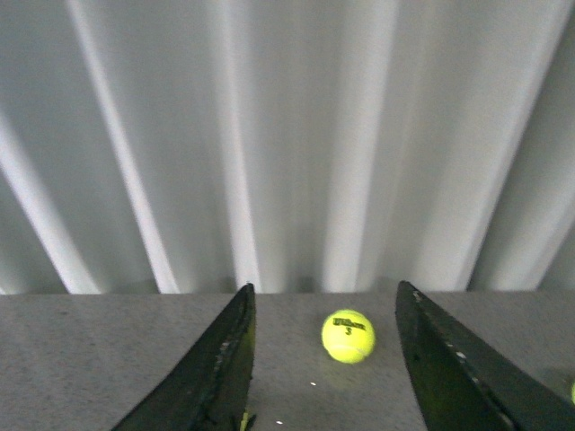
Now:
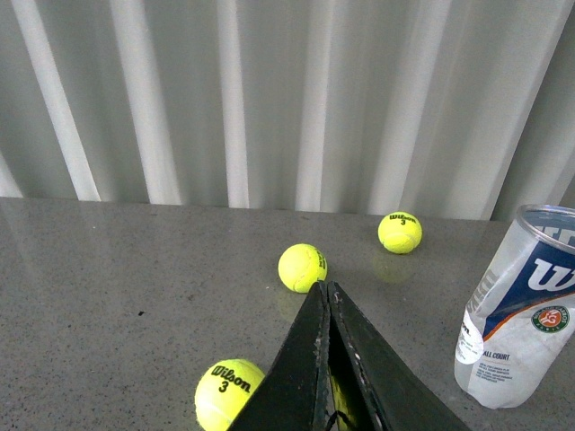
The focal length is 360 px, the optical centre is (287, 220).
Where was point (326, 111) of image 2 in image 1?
[251, 194]
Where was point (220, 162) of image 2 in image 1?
[140, 246]
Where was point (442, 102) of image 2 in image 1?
[396, 173]
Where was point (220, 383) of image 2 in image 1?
out of view
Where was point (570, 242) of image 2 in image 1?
out of view
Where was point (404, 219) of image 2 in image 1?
[350, 326]
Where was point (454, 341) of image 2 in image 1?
out of view
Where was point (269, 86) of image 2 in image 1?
[181, 165]
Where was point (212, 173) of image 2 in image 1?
[134, 256]
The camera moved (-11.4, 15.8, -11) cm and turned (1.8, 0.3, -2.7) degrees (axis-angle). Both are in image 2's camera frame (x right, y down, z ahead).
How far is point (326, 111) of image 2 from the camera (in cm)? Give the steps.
In image 1: (251, 194)
Lens distortion: small
Corrected for the turn = (251, 194) rotated by (-1.8, -0.3, 2.7) degrees = (250, 204)
Disparity in y = 204 - 111 = 93 px
Pixels from centre = 204 - 220 = -16 px
Depth = (focal length * move down - pixels from centre * move ahead) / disparity = (360 * 15.8 - (-16) * (-11)) / 93 = (5688 - 176) / 93 = 5512 / 93 = 59.3 cm
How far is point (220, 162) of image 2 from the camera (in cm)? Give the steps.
In image 1: (140, 246)
Lens distortion: small
Corrected for the turn = (140, 246) rotated by (-1.8, -0.3, 2.7) degrees = (136, 250)
Disparity in y = 250 - 162 = 88 px
Pixels from centre = 250 - 220 = 30 px
Depth = (focal length * move down - pixels from centre * move ahead) / disparity = (360 * 15.8 - 30 * (-11)) / 88 = (5688 - (-330)) / 88 = 6018 / 88 = 68.4 cm
